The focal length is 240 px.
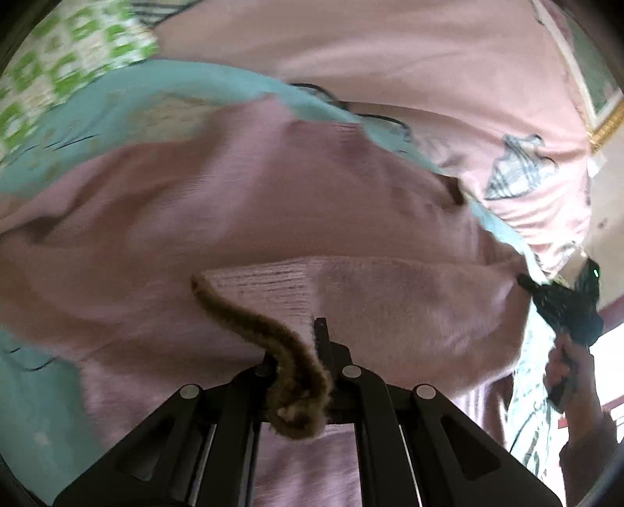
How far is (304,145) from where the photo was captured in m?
0.176

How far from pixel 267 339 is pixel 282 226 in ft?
0.256

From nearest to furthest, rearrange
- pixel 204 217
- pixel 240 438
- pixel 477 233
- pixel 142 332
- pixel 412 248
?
pixel 240 438
pixel 142 332
pixel 204 217
pixel 412 248
pixel 477 233

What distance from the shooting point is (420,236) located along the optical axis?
0.598ft

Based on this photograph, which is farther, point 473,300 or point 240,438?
point 473,300

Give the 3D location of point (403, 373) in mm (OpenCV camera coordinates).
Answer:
(61, 71, 134)

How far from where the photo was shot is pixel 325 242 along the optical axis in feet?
0.483

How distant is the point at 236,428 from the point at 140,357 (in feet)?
0.234

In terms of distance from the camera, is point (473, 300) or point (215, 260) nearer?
point (215, 260)

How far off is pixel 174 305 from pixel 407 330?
0.456 feet

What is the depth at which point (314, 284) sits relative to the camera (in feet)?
0.414

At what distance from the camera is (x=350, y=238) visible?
0.507 feet

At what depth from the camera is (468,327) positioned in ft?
0.586

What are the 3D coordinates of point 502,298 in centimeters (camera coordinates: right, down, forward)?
(23.8, 4.4, 22.1)

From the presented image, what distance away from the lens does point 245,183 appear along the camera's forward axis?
5.78 inches

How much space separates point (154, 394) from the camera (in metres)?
0.084

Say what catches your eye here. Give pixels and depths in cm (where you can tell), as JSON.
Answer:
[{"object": "small pink knitted garment", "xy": [272, 203], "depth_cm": 15.0}, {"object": "pink bedsheet", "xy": [390, 51]}, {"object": "fuzzy brown trim cord", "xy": [272, 332]}, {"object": "green patterned cloth", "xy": [70, 51]}]

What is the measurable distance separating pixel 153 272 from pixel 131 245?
20 millimetres
